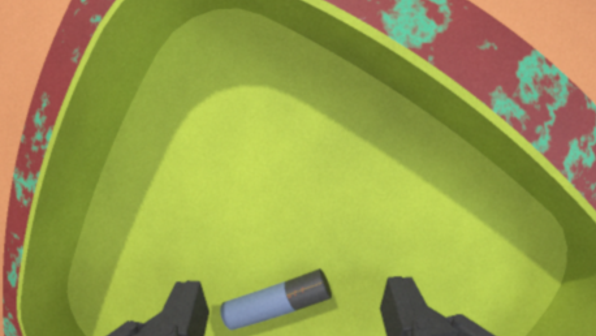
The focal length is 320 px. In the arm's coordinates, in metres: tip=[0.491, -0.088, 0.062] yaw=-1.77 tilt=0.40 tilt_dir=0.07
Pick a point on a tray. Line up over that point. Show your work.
Tray: at (286, 180)
Spot straight below the gripper: (294, 297)
Offset right in the image ≈ -0.004 m
Offset up in the image ≈ 0.048 m
Image right, in the arm's axes = (cos(yaw), sin(yaw)) = (cos(-1.77), sin(-1.77)) = (-0.198, -0.980)
Image up, in the arm's axes = (-sin(yaw), cos(yaw)) = (0.980, -0.198)
Move = offset right × image right + offset up × image up = -0.004 × (-0.198, -0.980) + 0.048 × (0.980, -0.198) = (0.048, -0.006) m
New position = tip + move = (0.491, -0.088) + (0.048, -0.006) = (0.539, -0.094) m
Length of the move = √(0.048² + (-0.006)²) = 0.048 m
Lined up to begin with (within 0.02 m)? 0.048 ≥ 0.02, so no
